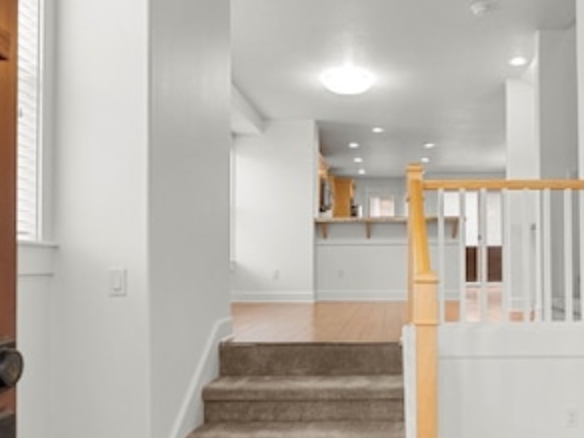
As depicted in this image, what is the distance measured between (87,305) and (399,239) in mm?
5554

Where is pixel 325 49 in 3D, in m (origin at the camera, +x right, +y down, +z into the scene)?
(0.31, -1.38, 5.33)

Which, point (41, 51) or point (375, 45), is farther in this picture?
point (375, 45)

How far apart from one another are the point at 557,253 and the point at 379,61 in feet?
7.46

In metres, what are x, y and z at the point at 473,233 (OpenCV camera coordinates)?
(3.76, 0.30, 12.51)

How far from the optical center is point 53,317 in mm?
2684

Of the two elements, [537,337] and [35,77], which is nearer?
[35,77]

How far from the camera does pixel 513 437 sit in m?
3.25

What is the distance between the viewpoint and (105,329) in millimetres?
2647

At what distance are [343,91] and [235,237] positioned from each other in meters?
2.90

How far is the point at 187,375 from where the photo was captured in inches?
119

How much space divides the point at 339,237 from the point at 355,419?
4.98 metres

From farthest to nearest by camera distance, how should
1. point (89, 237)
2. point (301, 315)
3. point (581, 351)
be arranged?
point (301, 315) > point (581, 351) > point (89, 237)

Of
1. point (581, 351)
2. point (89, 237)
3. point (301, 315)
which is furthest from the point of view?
point (301, 315)

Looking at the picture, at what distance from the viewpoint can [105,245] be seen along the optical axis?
2.69 m

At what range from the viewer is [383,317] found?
5254mm

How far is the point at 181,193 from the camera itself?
120 inches

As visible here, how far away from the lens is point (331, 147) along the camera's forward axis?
9.49m

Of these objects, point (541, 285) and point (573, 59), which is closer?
point (541, 285)

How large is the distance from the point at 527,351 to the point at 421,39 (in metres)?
2.75

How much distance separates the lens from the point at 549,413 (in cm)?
323

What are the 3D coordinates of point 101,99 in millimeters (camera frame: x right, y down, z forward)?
(-753, -474, 2763)

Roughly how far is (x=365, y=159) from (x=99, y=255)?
26.7ft
